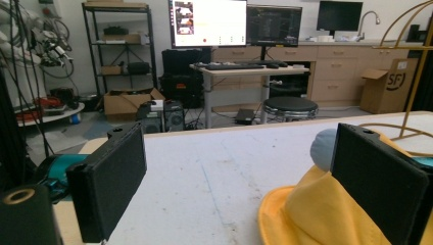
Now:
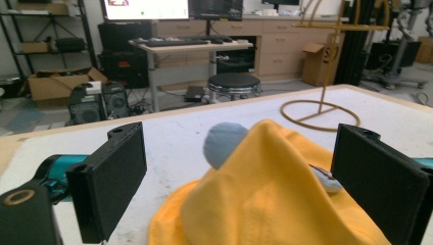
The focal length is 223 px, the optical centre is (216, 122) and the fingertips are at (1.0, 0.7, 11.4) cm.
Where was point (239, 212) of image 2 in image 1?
[355, 209]
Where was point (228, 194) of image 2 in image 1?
[342, 191]
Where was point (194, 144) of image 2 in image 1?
[273, 155]
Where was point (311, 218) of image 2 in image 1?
out of view
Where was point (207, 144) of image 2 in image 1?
[316, 147]
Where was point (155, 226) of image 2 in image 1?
[263, 217]
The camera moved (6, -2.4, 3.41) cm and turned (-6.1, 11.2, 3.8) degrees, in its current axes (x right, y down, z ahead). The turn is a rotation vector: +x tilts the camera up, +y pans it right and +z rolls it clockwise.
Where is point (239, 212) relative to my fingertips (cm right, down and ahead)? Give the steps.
In image 1: (355, 209)
Lens distortion: small
Without the rotation = (355, 209) rotated by (6.1, -11.2, -3.8) degrees = (301, 169)
Disparity in x = 301 - 239 = 62 px
Pixels from centre = 301 - 216 = 85 px
Depth = (focal length * move right - pixels from centre * move ahead) / disparity = (223 * 6 - 85 * 3.41) / 62 = (1338 - 289.85) / 62 = 1048.15 / 62 = 16.9 cm
Right of the camera = (x - centre x) * depth / focal length = (239 - 216) * 16.9 / 223 = 1.7 cm
Down from the camera = (y - centre y) * depth / focal length = (212 - 122) * 16.9 / 223 = 6.8 cm
From the fingertips = (right, down, depth) - fingertips = (1.7, 6.8, 16.9) - (1.0, 0.7, 11.4) = (0.7, 6.1, 5.5) cm
Would the fingertips close on that exact spot? no
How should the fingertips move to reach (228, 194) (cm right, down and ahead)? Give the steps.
In image 1: (342, 191)
Lens distortion: small
Without the rotation = (342, 191) rotated by (6.1, -11.2, -3.8) degrees = (290, 155)
Disparity in x = 290 - 228 = 62 px
Pixels from centre = 290 - 216 = 74 px
Depth = (focal length * move right - pixels from centre * move ahead) / disparity = (223 * 6 - 74 * 3.41) / 62 = (1338 - 252.34) / 62 = 1085.66 / 62 = 17.5 cm
Right of the camera = (x - centre x) * depth / focal length = (228 - 216) * 17.5 / 223 = 0.9 cm
Down from the camera = (y - centre y) * depth / focal length = (194 - 122) * 17.5 / 223 = 5.7 cm
From the fingertips = (right, down, depth) - fingertips = (0.9, 5.7, 17.5) - (1.0, 0.7, 11.4) = (-0.1, 5.0, 6.1) cm
Would the fingertips close on that exact spot? no
